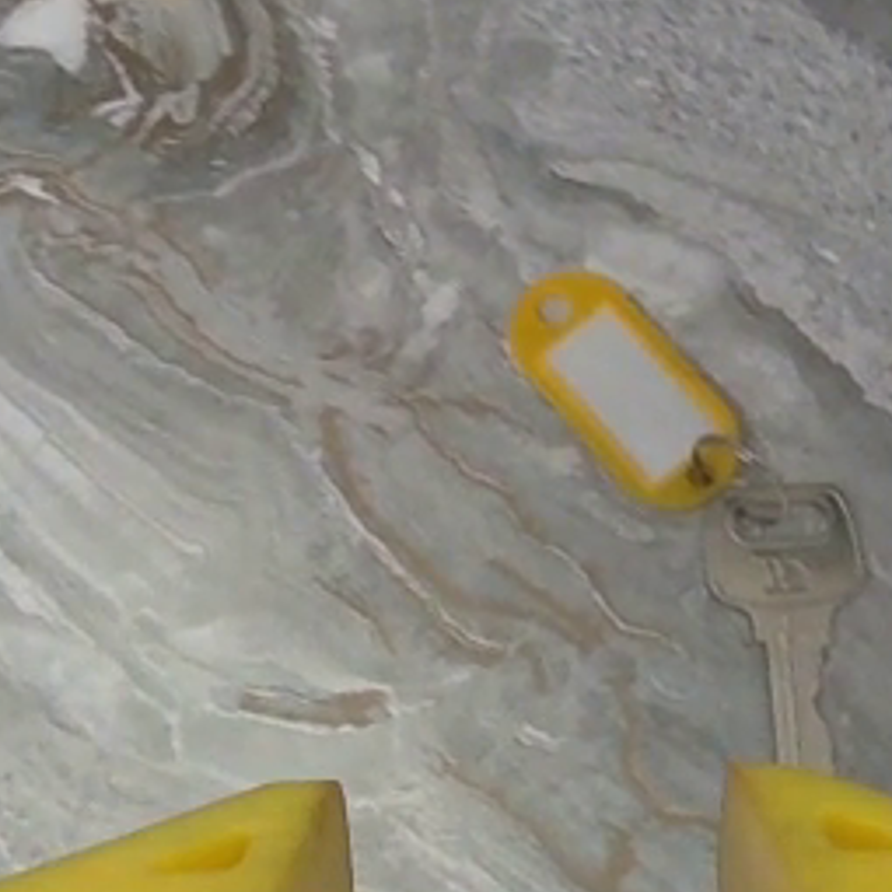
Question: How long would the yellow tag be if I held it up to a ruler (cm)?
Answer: 4.9

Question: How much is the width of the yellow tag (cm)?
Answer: 2.3

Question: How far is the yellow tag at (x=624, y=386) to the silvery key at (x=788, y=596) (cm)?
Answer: 4.3

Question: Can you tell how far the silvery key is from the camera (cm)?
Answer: 21.5

